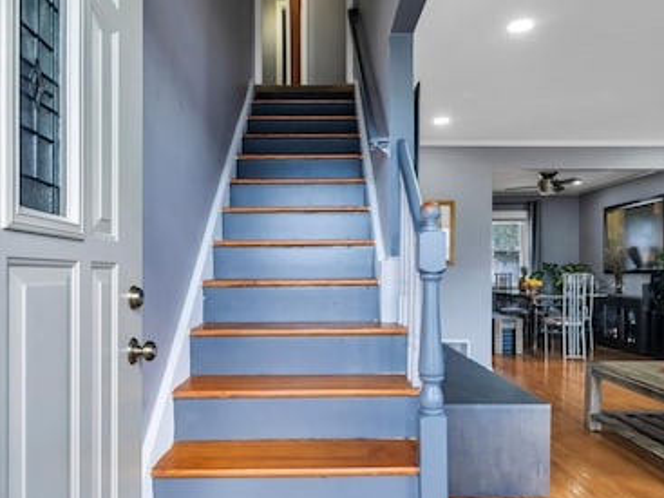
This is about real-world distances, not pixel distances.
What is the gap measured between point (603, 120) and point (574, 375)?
2.55 m

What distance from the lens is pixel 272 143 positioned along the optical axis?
138 inches

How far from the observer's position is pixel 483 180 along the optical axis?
596 centimetres

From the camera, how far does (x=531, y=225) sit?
957 cm

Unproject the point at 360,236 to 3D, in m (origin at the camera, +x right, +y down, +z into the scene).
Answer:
(0.15, -0.06, 2.77)

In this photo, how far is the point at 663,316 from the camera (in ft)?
21.2

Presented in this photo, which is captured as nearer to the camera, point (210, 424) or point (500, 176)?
point (210, 424)

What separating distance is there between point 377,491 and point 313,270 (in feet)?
3.95

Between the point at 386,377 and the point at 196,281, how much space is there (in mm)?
905

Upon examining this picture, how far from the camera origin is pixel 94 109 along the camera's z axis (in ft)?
3.48

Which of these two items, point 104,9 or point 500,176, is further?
point 500,176

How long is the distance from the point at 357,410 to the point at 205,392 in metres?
0.54

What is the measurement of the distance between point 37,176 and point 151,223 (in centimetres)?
80

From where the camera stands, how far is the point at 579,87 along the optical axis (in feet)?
13.8

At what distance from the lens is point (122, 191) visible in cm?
118

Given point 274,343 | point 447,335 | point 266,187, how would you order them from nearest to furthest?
1. point 274,343
2. point 266,187
3. point 447,335

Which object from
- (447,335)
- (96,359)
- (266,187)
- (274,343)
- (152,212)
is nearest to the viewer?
(96,359)

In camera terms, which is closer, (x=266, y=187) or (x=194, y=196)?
(x=194, y=196)

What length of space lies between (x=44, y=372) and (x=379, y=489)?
1.10 metres

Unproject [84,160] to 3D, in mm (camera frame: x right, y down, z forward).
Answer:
(-487, -172, 1011)

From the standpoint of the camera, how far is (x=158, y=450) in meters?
1.63

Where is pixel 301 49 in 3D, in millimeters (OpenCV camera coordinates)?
(-372, -2315, 6160)

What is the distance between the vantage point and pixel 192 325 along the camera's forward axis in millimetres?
2143
